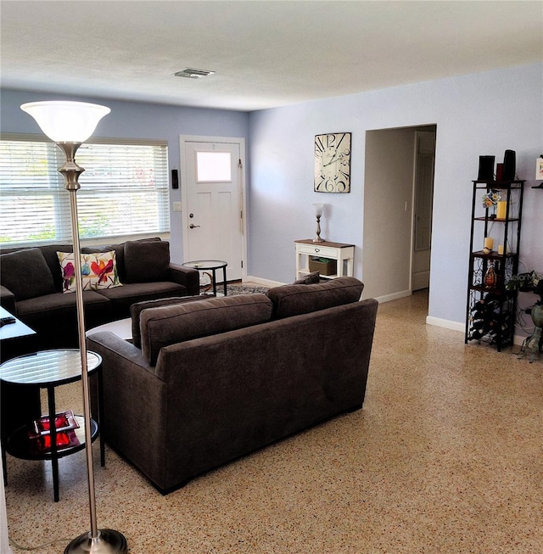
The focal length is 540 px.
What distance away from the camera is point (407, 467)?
2.80 metres

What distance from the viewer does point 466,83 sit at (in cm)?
483

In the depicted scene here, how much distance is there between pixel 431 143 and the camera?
6.75 meters

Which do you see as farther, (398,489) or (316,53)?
(316,53)

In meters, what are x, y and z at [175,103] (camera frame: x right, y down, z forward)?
(-1.13, -2.05, 6.33)

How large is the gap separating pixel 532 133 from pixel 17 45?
13.0 feet

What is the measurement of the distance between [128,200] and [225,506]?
4.64 m

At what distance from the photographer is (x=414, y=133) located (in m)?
6.40

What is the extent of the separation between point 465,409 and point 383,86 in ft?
10.9

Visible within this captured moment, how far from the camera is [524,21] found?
10.3 ft

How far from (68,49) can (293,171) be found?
3.53 meters

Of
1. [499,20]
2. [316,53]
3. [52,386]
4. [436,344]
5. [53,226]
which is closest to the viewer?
[52,386]

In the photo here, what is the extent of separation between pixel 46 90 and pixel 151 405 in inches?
165

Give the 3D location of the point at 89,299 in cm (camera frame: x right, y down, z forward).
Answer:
(-158, 20, 468)

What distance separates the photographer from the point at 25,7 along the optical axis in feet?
9.16

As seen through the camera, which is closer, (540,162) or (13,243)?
(540,162)

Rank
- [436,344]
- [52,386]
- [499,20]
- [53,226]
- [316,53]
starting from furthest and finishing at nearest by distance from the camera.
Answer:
[53,226] → [436,344] → [316,53] → [499,20] → [52,386]

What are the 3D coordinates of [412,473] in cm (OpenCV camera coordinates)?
(72, 100, 275)

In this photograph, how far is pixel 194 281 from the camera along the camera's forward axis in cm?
541

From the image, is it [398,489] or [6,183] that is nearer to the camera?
[398,489]

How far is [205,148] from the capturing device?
6.98m

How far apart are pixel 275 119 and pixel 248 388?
492 centimetres

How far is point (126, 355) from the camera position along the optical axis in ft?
8.75
